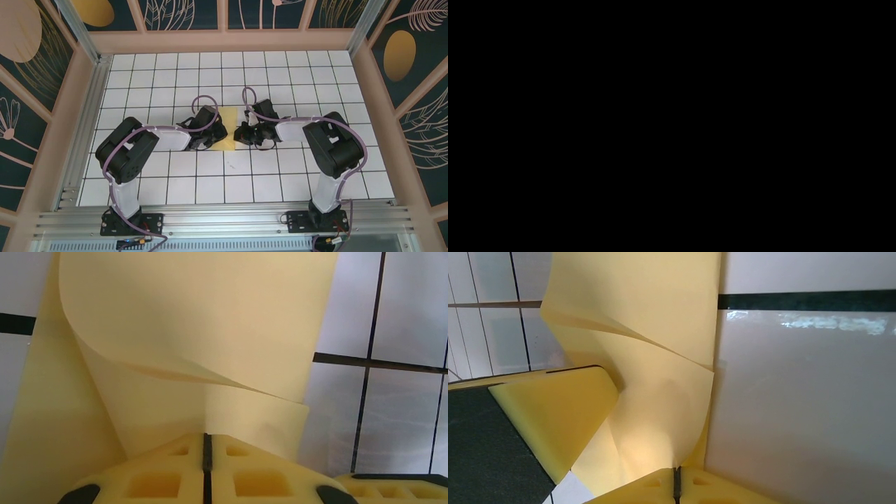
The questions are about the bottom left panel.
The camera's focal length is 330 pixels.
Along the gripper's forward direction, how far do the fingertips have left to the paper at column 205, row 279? about 0.023 m
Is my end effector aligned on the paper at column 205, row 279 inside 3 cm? nope
